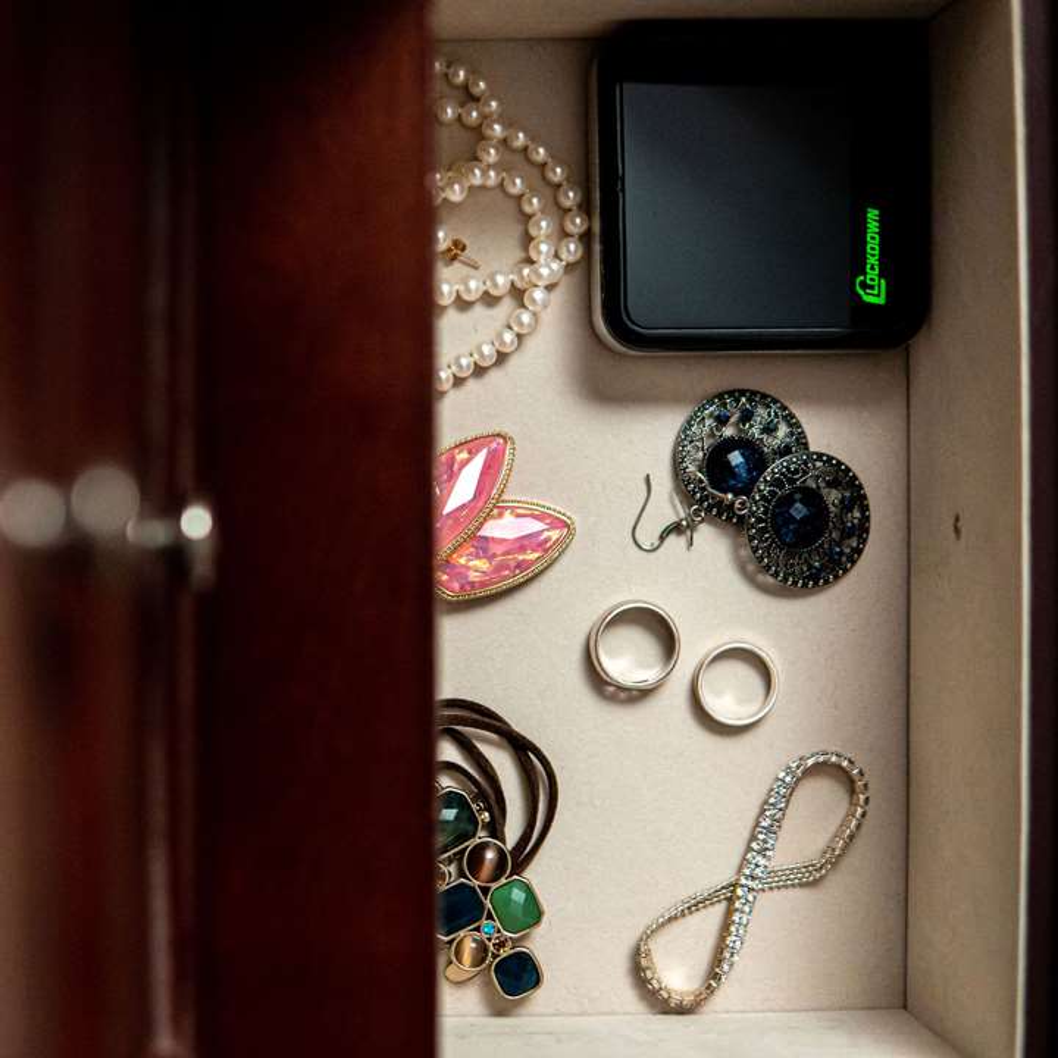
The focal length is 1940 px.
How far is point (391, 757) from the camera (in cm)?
31.8
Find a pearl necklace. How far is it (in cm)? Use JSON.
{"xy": [531, 206], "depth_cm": 47.4}
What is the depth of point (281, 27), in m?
0.320
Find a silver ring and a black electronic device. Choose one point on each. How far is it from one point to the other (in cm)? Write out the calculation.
Silver ring: pixel (601, 657), depth ≈ 47.3 cm
Black electronic device: pixel (760, 185), depth ≈ 46.6 cm
Offset in the image plane ≈ 12.0 cm
Depth offset = 47.3 − 46.6 = 0.7 cm
Distance = √(offset in the image plane² + depth offset²) = √(12.0² + 0.7²) = 12.0 cm
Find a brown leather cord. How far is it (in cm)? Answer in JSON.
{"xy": [490, 778], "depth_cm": 46.8}
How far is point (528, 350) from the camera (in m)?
0.477
